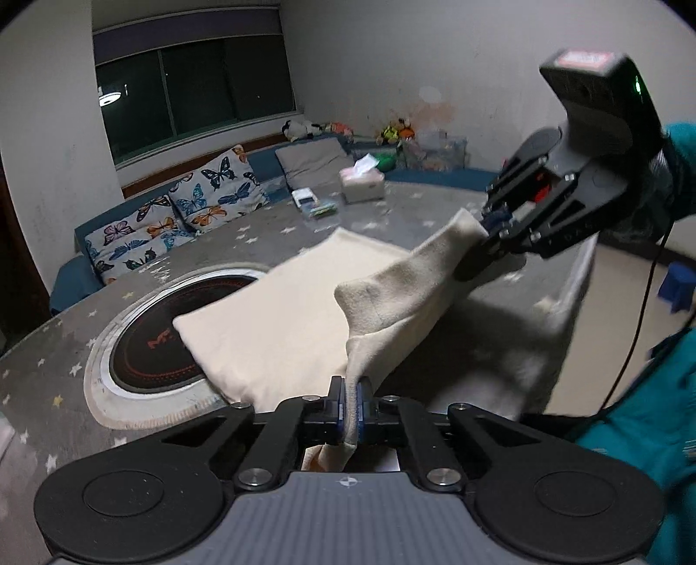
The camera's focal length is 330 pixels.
In this photo, of the spot at x=132, y=407 and the spot at x=435, y=119, the one closer to the camera is the spot at x=132, y=407.
When the spot at x=391, y=41 and the spot at x=530, y=114 are compared by camera distance, the farther is the spot at x=391, y=41.
The real-world distance between the spot at x=391, y=41 and the spot at x=437, y=284 is approximately 273.3 centimetres.
The photo places the spot at x=263, y=219 at a depth of 66.6 centimetres.
Seen from the camera, of the spot at x=287, y=302 and the spot at x=437, y=284 the further one is the spot at x=287, y=302.
